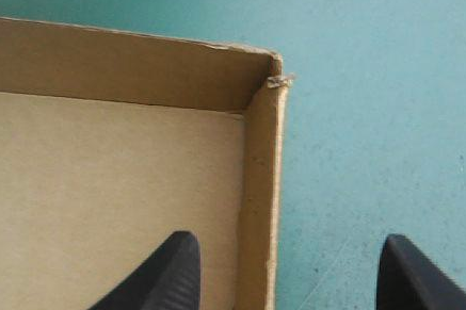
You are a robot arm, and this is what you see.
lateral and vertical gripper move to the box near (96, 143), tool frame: 0.114 metres to the left, 0.045 metres down
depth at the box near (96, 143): 0.317 metres
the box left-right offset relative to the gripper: 0.114 metres to the left
